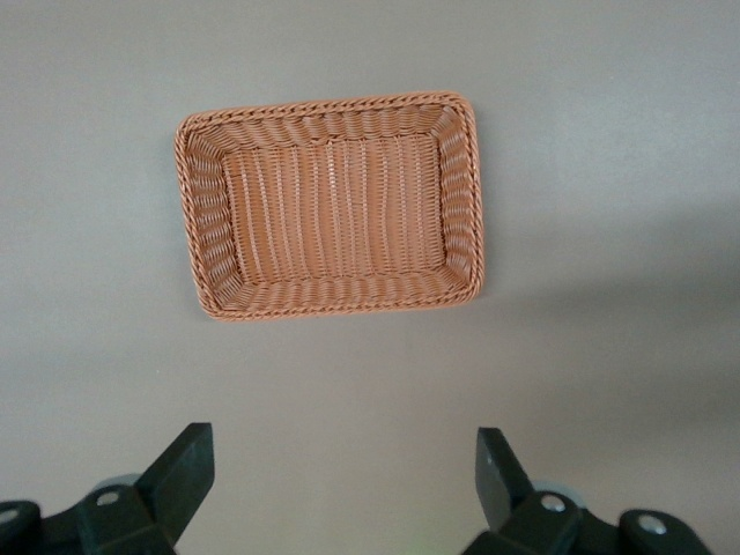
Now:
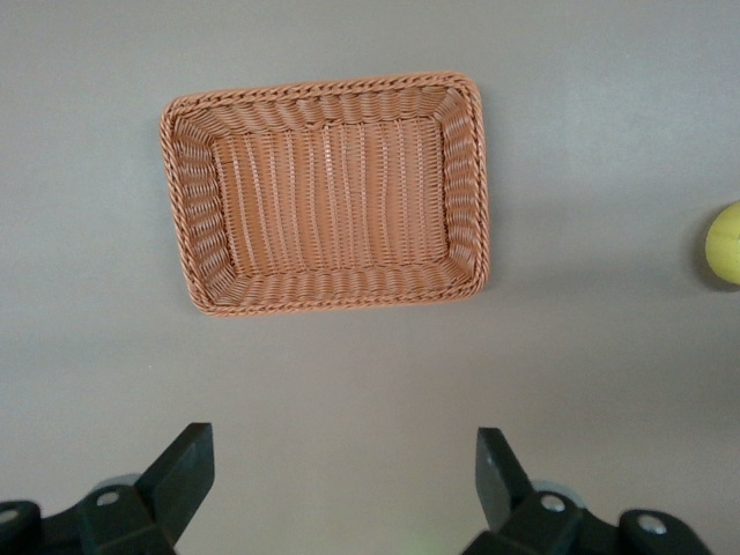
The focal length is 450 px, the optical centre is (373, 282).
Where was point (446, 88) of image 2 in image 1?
[442, 106]
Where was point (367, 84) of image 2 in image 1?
[368, 103]
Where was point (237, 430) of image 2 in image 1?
[241, 434]
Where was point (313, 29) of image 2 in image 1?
[319, 52]
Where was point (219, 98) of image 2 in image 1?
[230, 115]
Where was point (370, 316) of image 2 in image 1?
[371, 322]
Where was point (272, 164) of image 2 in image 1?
[278, 177]
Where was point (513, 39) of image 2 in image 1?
[505, 62]
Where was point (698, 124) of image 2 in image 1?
[679, 140]
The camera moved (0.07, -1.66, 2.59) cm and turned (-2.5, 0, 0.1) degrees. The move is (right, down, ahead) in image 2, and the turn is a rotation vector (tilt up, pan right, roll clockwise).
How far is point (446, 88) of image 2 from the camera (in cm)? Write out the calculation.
Match in image 1: (442, 106)
Lens distortion: small
Without the rotation = (442, 106) rotated by (2.5, 0, -0.1) degrees = (443, 83)
Parallax in y = 83 - 88 = -5 px, too small to triangulate
Estimated depth: about 47.0 cm
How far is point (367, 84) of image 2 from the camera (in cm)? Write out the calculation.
Match in image 1: (368, 103)
Lens distortion: small
Without the rotation = (368, 103) rotated by (2.5, 0, -0.1) degrees = (368, 80)
Parallax in y = 80 - 84 = -4 px, too small to triangulate
Estimated depth: about 46.4 cm
